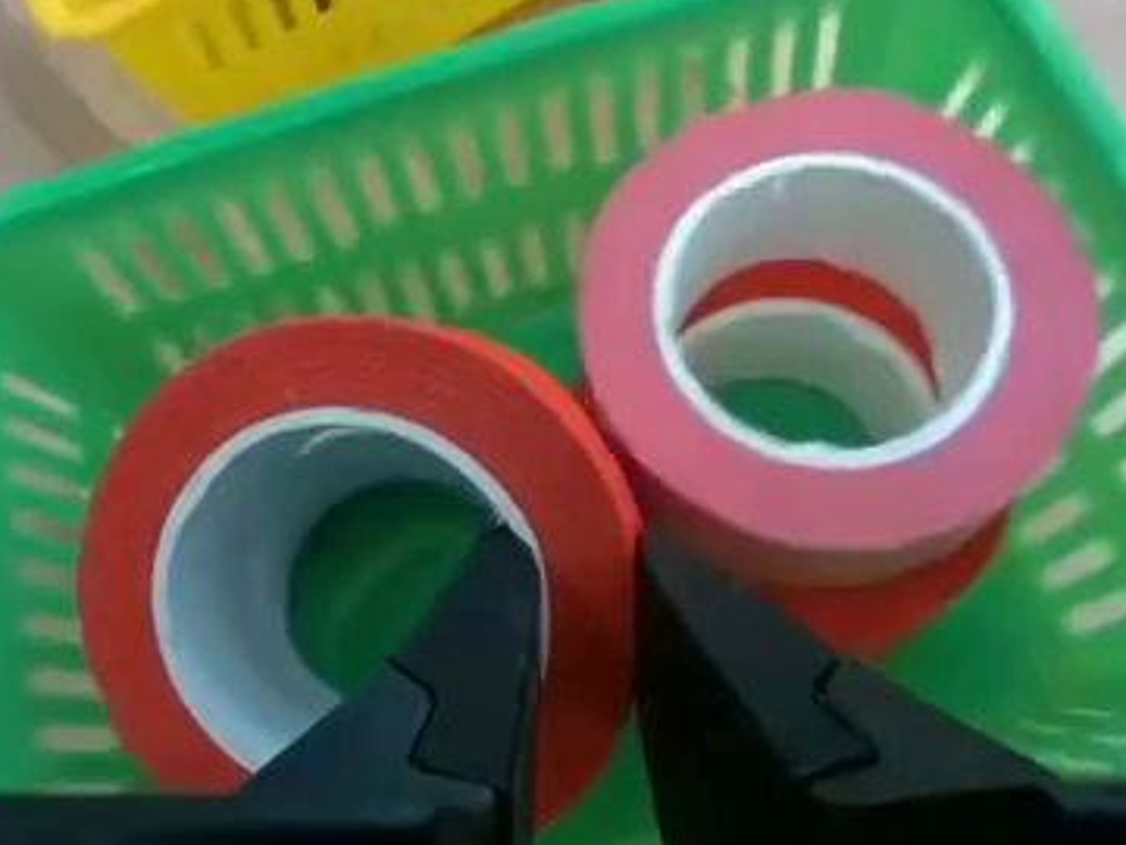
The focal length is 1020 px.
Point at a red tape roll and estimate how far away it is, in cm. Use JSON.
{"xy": [839, 179], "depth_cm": 11.7}
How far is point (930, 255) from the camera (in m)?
0.119
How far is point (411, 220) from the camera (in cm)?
15.2
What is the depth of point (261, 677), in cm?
11.4
